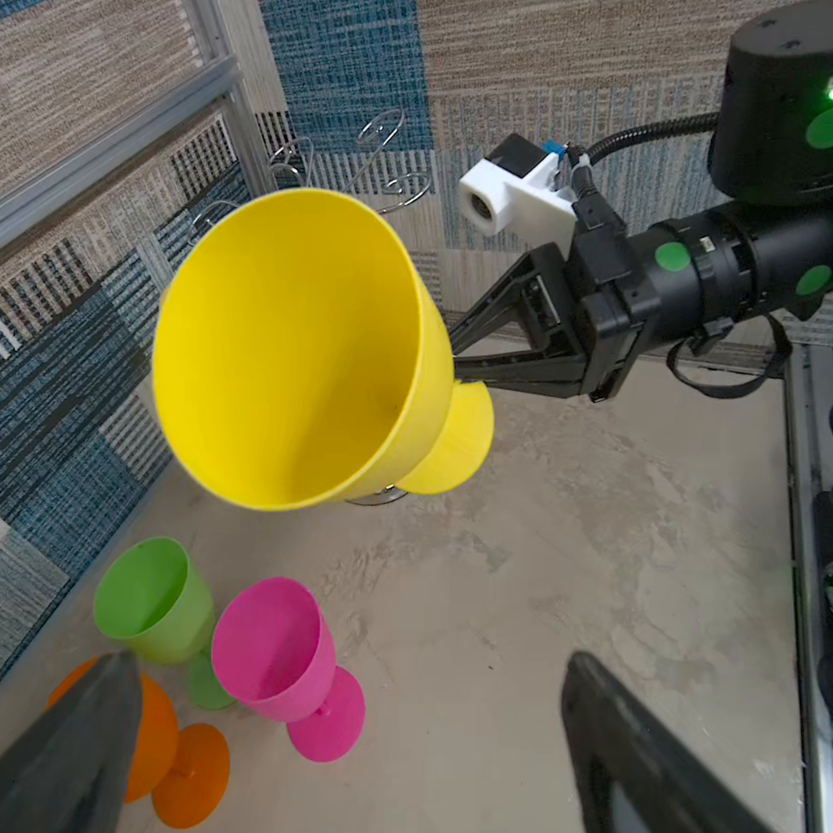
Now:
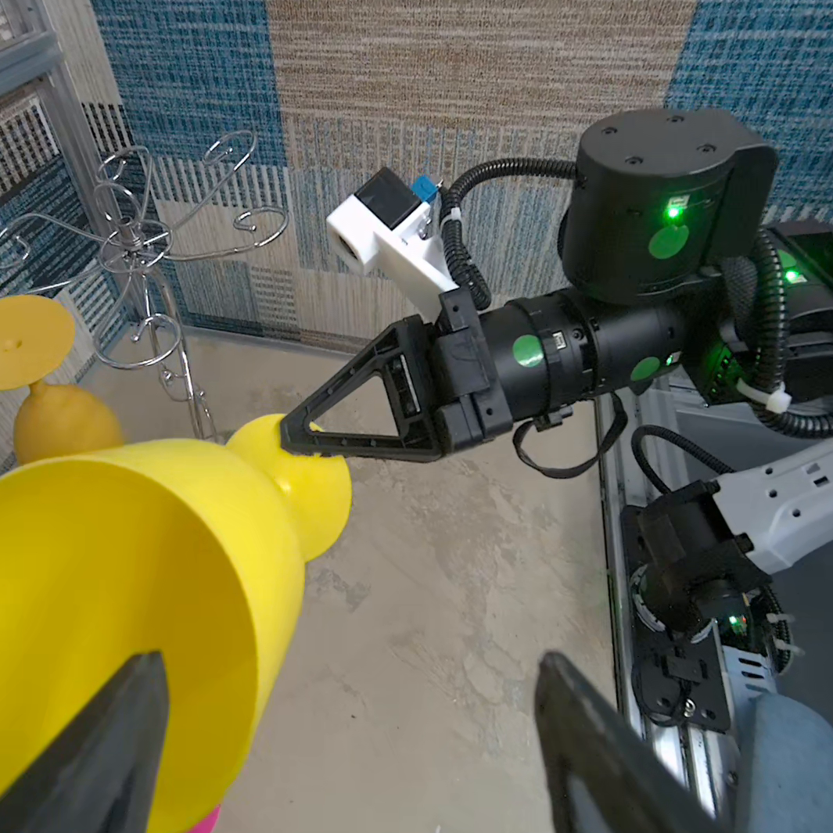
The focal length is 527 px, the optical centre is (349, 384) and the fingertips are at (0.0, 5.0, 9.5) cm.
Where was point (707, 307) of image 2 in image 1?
out of view
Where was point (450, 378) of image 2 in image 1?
[589, 276]
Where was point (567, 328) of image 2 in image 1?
[719, 238]
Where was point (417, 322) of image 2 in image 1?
[552, 250]
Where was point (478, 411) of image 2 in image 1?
[622, 296]
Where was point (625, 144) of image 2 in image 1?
[783, 31]
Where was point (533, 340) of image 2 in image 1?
[679, 246]
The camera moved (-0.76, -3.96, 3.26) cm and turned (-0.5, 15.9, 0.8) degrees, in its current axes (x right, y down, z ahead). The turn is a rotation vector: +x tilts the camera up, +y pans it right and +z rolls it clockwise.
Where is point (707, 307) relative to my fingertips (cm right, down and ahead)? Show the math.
In image 1: out of view, so can't triangulate
Estimated depth ≈ 25.1 cm
Right of the camera ≈ 17.1 cm
Down from the camera ≈ -3.4 cm
From the fingertips = (right, down, depth) - fingertips = (17.1, -3.4, 25.1) - (0.0, 5.0, 9.5) = (17.1, -8.4, 15.6) cm
Between the fingers? no
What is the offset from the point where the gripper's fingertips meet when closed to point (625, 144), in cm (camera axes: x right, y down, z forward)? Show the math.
In image 1: (783, 31)
Lens distortion: small, but non-square pixels can throw off triangulation
Estimated depth ≈ 22.1 cm
Right of the camera ≈ 11.6 cm
Down from the camera ≈ -9.5 cm
From the fingertips = (right, down, depth) - fingertips = (11.6, -9.5, 22.1) - (0.0, 5.0, 9.5) = (11.6, -14.5, 12.6) cm
Between the fingers? no
